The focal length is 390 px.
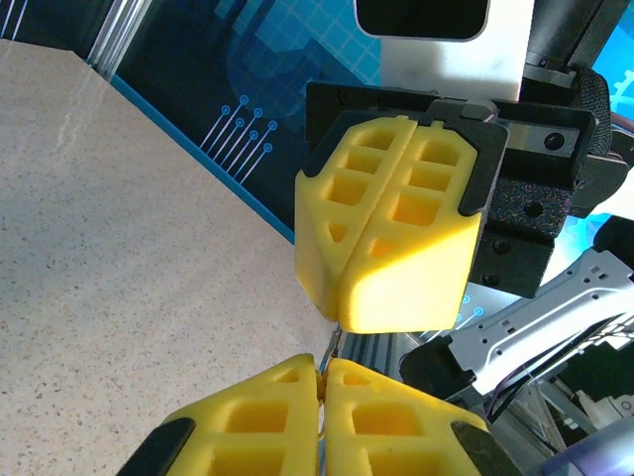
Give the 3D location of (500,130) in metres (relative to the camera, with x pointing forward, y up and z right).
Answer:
(0.110, 0.031, 0.053)

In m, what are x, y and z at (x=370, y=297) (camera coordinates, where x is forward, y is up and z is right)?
(0.087, -0.013, 0.012)

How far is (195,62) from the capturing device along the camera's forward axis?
743 mm

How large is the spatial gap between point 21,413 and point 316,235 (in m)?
0.293

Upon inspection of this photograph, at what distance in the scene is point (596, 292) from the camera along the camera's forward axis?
389 millimetres

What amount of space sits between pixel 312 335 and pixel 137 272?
0.256m

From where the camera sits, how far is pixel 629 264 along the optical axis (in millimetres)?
389

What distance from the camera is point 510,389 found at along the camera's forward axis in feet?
2.200

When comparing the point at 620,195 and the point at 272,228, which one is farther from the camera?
the point at 272,228

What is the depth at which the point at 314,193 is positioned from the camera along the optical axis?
0.337ft

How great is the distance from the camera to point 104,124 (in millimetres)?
600

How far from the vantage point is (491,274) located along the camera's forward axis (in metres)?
0.148

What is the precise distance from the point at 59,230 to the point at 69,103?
0.289 metres

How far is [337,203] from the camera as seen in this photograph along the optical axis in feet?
0.325

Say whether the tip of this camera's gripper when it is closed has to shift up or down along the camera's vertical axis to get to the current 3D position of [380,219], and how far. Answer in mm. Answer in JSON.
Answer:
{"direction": "up", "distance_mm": 39}

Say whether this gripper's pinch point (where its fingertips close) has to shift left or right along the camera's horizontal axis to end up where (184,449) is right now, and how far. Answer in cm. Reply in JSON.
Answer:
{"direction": "left", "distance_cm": 2.1}

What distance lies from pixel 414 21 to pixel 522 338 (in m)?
0.383

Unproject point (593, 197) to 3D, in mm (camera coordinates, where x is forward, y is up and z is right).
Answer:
(218, 23, 158)

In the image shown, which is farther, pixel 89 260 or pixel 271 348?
pixel 271 348

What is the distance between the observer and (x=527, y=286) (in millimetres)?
143

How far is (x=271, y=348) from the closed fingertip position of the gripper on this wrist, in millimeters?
405

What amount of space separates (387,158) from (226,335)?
38.6 centimetres

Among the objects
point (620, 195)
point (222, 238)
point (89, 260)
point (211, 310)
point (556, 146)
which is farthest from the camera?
point (222, 238)

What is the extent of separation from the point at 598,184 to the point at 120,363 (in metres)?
0.380

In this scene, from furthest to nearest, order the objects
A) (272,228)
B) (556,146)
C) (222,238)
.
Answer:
(272,228)
(222,238)
(556,146)

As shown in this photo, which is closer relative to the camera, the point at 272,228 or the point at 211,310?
the point at 211,310

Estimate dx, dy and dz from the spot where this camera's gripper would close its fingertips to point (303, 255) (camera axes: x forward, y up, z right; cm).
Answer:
(1.1, 2.9, -0.5)
